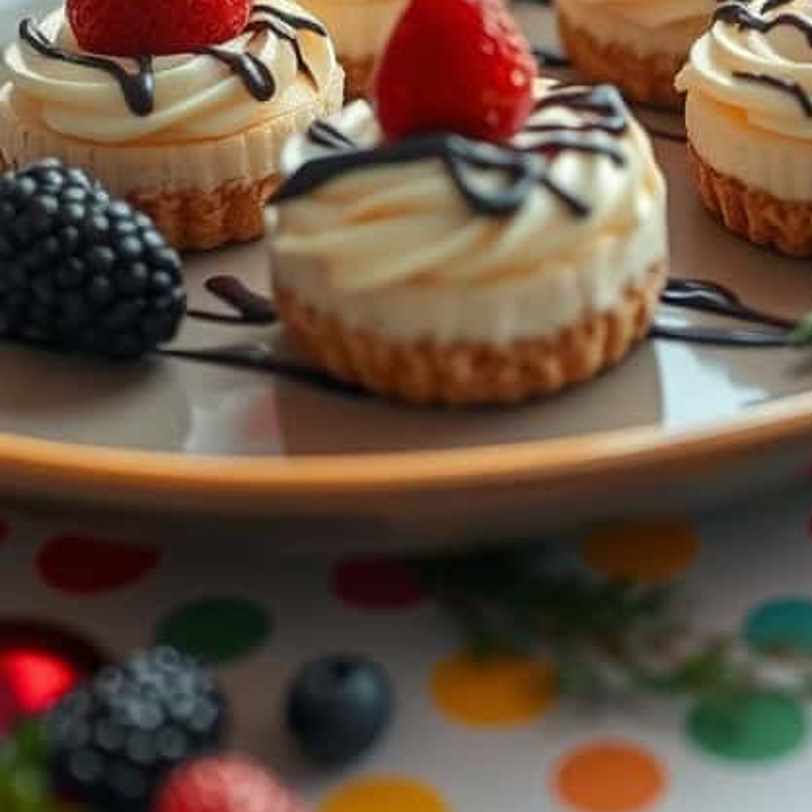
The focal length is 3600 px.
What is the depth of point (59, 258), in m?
0.45
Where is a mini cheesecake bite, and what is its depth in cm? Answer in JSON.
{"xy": [470, 219], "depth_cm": 44.1}
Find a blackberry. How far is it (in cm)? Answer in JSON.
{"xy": [131, 738], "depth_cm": 38.0}
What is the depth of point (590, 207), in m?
0.44
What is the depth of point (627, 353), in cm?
45.5
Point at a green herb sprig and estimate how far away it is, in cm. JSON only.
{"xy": [643, 641], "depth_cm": 40.7}
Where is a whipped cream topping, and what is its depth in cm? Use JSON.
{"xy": [470, 201], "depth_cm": 44.0}
